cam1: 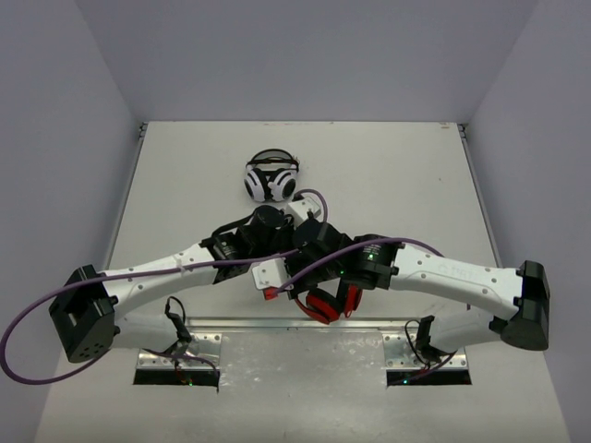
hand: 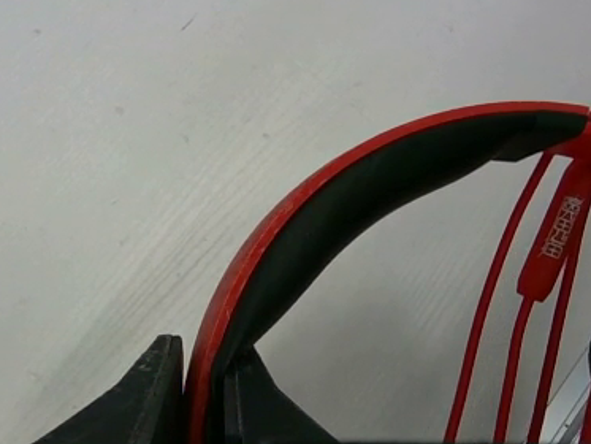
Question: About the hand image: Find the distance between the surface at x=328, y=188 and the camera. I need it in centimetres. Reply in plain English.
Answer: It's about 13.4cm away.

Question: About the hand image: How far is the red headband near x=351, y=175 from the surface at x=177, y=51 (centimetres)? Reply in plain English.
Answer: ~23.3cm

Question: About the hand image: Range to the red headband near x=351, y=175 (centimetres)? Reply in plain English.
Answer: The depth is 13.6cm.

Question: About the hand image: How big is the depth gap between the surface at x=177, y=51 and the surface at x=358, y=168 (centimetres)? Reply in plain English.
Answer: Approximately 20.3cm.

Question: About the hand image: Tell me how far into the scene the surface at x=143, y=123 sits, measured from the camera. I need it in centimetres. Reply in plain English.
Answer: Estimated at 32.6cm.

